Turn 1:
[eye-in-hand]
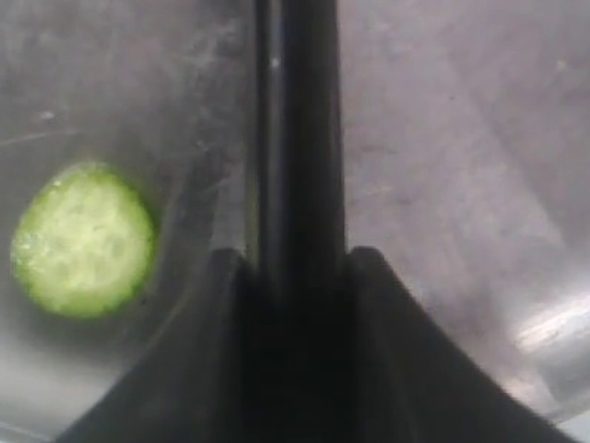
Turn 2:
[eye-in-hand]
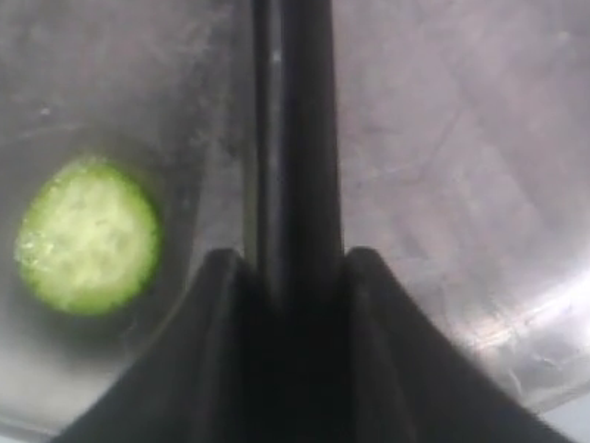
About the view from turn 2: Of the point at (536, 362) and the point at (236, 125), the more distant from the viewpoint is the point at (536, 362).
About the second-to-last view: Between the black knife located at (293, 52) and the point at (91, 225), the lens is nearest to the black knife located at (293, 52).
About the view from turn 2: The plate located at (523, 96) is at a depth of 0.133 meters.
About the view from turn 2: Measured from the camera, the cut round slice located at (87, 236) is 0.126 meters away.
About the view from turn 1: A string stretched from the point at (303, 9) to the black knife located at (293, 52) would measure 0.007 meters.
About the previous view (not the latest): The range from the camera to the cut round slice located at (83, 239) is 0.128 meters.
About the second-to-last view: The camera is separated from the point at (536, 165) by 0.140 meters.
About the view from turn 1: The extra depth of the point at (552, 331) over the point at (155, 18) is 0.026 meters.
